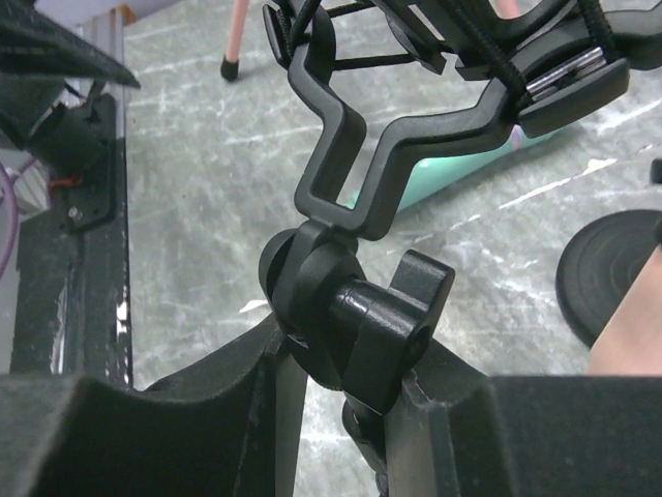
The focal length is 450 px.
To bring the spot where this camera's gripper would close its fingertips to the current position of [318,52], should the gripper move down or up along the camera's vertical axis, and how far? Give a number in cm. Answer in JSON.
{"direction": "up", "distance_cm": 7.2}

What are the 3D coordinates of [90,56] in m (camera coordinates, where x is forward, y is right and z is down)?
(0.247, -0.128, -0.103)

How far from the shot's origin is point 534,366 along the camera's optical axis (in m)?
0.29

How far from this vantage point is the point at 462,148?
98 mm

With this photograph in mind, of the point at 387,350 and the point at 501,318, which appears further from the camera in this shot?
the point at 501,318

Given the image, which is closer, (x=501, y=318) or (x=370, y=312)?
(x=370, y=312)

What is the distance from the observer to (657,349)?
0.16m

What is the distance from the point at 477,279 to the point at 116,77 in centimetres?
26.9

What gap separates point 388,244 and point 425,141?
0.884 feet

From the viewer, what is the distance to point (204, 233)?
43.4cm

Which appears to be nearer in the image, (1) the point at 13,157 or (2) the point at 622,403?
(2) the point at 622,403

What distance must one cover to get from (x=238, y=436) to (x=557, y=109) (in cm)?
8.6

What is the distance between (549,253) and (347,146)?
263mm

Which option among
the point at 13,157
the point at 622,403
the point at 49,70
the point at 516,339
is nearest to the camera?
the point at 622,403

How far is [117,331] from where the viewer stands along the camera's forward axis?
410 mm

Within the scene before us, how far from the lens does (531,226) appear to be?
337 millimetres

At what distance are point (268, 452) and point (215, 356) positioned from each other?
0.072 feet

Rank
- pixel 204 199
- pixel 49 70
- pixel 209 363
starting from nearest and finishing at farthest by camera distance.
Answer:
1. pixel 209 363
2. pixel 49 70
3. pixel 204 199

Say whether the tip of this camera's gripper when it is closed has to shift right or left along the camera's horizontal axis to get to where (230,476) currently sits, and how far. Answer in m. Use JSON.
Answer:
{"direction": "left", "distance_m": 0.018}

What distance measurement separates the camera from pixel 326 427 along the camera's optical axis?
0.32 metres

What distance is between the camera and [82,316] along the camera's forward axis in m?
0.43

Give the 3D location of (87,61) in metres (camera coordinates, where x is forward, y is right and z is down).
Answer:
(0.249, -0.131, -0.101)

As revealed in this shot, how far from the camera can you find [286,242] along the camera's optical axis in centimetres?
10.2

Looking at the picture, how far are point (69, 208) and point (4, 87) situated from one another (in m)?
0.13

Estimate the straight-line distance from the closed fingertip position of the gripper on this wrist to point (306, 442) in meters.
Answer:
0.20

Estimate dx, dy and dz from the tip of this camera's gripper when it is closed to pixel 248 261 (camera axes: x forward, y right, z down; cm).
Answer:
(25.3, -7.6, -0.7)

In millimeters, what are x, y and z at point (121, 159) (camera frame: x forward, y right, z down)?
(521, -236, -100)
